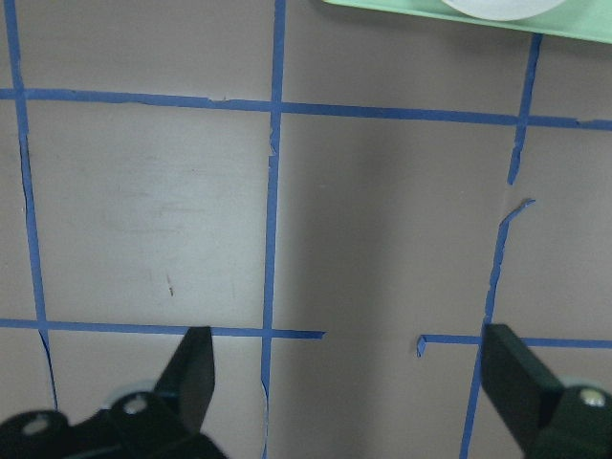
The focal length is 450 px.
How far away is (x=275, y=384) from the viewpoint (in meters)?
0.502

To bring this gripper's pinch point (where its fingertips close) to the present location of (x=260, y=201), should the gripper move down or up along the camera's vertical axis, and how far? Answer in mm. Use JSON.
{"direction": "up", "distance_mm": 66}

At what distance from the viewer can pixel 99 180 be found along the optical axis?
0.433m

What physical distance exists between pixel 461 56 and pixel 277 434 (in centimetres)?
45.0

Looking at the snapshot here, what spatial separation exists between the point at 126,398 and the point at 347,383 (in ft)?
1.424

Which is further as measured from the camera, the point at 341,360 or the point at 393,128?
the point at 341,360

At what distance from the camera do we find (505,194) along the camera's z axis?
0.451 meters

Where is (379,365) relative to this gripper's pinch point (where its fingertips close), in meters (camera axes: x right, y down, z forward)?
(0.061, 0.115, 0.340)

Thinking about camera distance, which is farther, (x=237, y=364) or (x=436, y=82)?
(x=237, y=364)

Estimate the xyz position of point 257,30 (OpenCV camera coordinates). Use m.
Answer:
(-0.051, -0.180, 0.405)

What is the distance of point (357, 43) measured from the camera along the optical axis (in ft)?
1.347

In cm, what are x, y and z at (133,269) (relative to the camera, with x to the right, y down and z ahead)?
(-18.5, 4.2, 45.9)

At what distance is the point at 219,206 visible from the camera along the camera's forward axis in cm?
44.4

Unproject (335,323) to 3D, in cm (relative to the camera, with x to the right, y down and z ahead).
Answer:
(2.3, 10.3, 48.4)

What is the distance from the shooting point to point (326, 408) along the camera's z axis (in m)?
0.512

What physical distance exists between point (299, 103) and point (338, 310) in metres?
0.217

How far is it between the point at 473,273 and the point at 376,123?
0.188 m

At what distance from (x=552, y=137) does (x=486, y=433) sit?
34.4 cm

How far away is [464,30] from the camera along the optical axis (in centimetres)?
40.9

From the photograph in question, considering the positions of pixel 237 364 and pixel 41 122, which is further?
pixel 237 364

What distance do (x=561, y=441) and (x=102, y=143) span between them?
0.439 m

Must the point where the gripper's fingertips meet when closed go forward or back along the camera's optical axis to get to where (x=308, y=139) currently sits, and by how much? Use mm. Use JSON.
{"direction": "forward", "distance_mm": 272}

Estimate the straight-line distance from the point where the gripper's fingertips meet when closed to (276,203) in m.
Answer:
0.298

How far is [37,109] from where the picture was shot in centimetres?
41.6

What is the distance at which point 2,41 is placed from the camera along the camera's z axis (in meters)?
0.401

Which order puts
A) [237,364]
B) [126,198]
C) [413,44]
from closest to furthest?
1. [413,44]
2. [126,198]
3. [237,364]

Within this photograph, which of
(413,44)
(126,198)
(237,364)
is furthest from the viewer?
(237,364)
